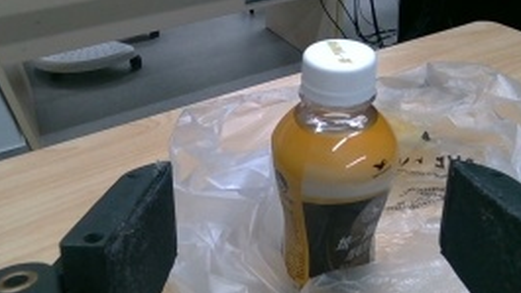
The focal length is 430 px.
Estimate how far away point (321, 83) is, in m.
0.17
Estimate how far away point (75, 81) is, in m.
1.79
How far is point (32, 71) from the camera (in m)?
1.87
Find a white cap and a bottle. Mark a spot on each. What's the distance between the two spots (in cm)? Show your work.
White cap: at (339, 61), depth ≈ 16.5 cm
Bottle: at (333, 138), depth ≈ 17.6 cm
Offset in the image plane ≈ 2.9 cm
Depth offset = 17.6 - 16.5 = 1.1 cm
Total distance = sqrt(offset in the image plane^2 + depth offset^2) = sqrt(2.9^2 + 1.1^2) = 3.1 cm
